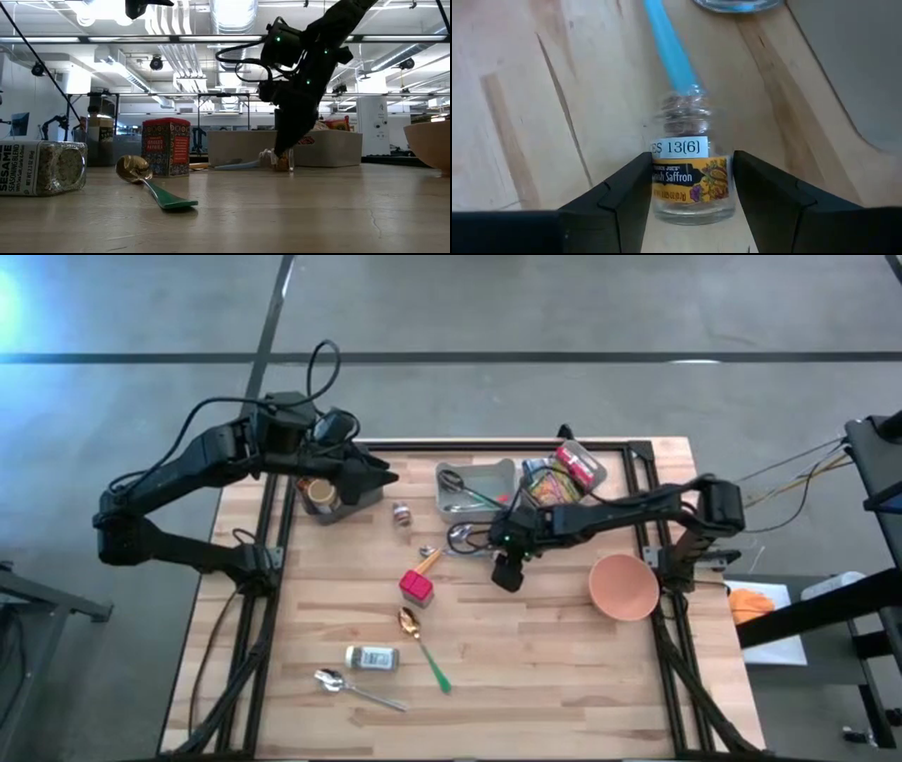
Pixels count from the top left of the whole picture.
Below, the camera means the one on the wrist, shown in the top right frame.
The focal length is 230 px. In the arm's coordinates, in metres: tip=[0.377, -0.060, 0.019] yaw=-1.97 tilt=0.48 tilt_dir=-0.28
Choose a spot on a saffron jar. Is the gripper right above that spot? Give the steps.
Saffron jar: pixel (691, 178)
Going straight down, the gripper lands at: (698, 163)
Error right in the picture ~ -0.003 m
Error up in the picture ~ -0.006 m
Picture right, in the arm's axes = (cos(yaw), sin(yaw)) = (cos(-1.97), sin(-1.97)) = (-0.389, -0.921)
Picture up, in the arm's axes = (-sin(yaw), cos(yaw)) = (0.921, -0.389)
Move = error right * picture right + error up * picture up = -0.003 * (-0.389, -0.921) + (-0.006) * (0.921, -0.389) = (-0.004, 0.005) m
New position = tip + move = (0.377, -0.060) + (-0.004, 0.005) = (0.373, -0.055) m
Length of the move = sqrt((-0.004)**2 + 0.005**2) = 0.006 m
Lined up (within 0.02 m)? 0.006 < 0.02, so yes
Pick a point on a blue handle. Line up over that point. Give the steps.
Blue handle: pixel (671, 52)
Going straight down, the gripper lands at: (698, 163)
Error right in the picture ~ -0.015 m
Error up in the picture ~ 0.064 m
Picture right, in the arm's axes = (cos(yaw), sin(yaw)) = (cos(-1.97), sin(-1.97)) = (-0.389, -0.921)
Picture up, in the arm's axes = (-sin(yaw), cos(yaw)) = (0.921, -0.389)
Move = error right * picture right + error up * picture up = -0.015 * (-0.389, -0.921) + 0.064 * (0.921, -0.389) = (0.065, -0.011) m
New position = tip + move = (0.377, -0.060) + (0.065, -0.011) = (0.442, -0.071) m
Length of the move = sqrt(0.065**2 + (-0.011)**2) = 0.066 m
Already lined up (within 0.02 m)? 0.066 >= 0.02, so no
